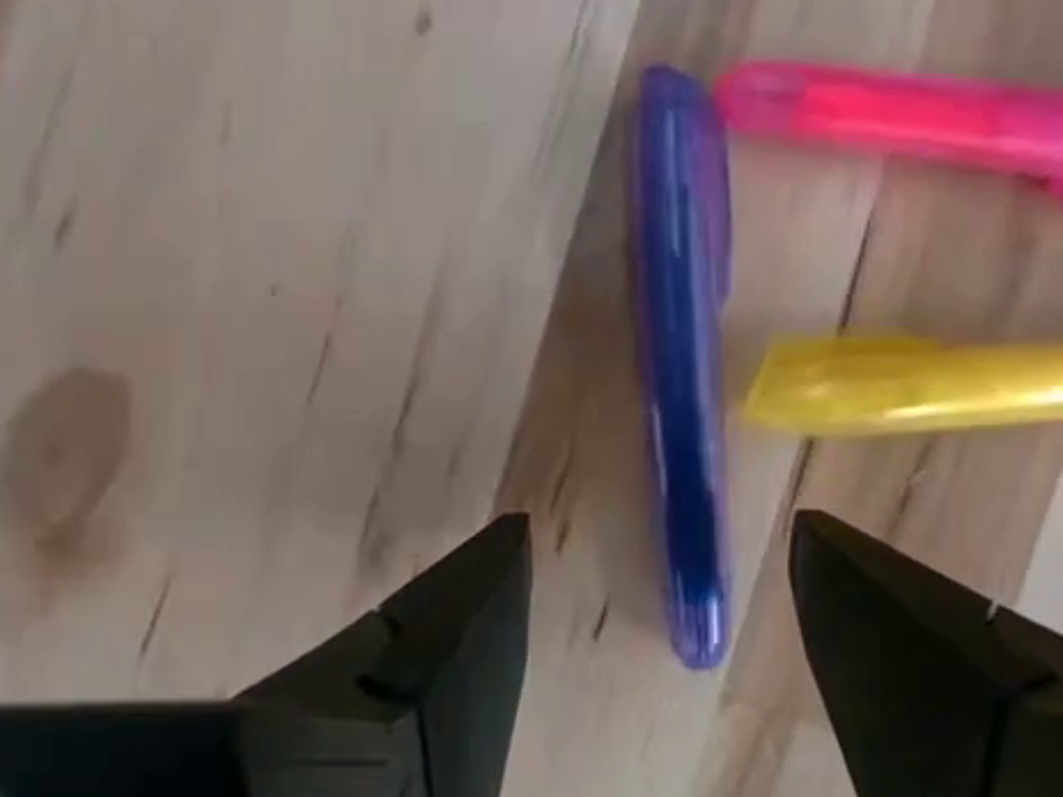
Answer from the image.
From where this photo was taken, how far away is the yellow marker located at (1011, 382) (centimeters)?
About 11.5 cm.
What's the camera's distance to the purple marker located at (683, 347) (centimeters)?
About 10.9 cm.
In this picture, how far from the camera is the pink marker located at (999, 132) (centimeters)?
About 11.2 cm.
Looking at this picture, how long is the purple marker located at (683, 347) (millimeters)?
About 90 mm.
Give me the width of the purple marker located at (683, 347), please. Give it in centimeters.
About 1.1 cm.
